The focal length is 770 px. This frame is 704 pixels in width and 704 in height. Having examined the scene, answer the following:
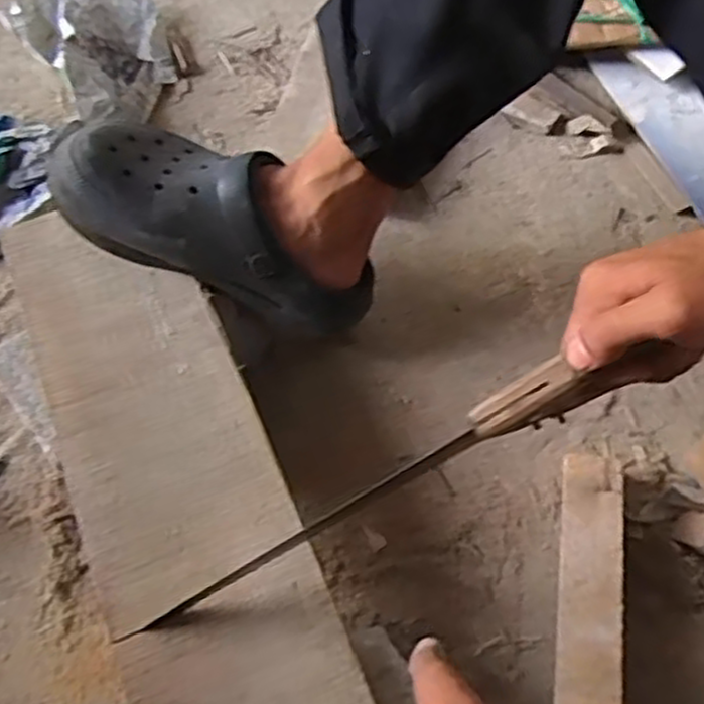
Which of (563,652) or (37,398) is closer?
(563,652)

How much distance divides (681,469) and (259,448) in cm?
35.4

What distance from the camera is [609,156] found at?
2.544 ft

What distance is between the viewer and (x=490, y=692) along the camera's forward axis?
0.593 meters

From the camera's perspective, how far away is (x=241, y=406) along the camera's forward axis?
0.601 metres

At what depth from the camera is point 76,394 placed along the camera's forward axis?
0.610 m

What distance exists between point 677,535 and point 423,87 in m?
0.409

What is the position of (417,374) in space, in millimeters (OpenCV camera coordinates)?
(59, 19, 697)

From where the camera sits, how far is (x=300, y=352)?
0.693 meters

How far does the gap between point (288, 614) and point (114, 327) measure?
260mm

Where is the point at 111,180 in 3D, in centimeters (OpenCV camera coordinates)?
(-17.9, -12.8, 57.9)

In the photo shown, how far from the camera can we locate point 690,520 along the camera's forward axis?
2.054 ft

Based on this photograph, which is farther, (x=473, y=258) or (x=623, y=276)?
(x=473, y=258)

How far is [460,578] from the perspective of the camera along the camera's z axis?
0.631 m

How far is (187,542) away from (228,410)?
0.324 feet

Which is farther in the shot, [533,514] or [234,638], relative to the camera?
[533,514]

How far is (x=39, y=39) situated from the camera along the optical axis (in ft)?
2.716

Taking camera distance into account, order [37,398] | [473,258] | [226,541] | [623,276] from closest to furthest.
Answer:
1. [623,276]
2. [226,541]
3. [37,398]
4. [473,258]

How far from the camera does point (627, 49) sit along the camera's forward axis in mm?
788

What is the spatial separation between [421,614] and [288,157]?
455mm

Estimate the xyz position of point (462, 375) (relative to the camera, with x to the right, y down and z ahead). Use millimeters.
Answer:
(100, 20, 695)

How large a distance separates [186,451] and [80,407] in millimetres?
91

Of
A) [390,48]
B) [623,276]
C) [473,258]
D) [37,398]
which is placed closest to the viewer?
[623,276]
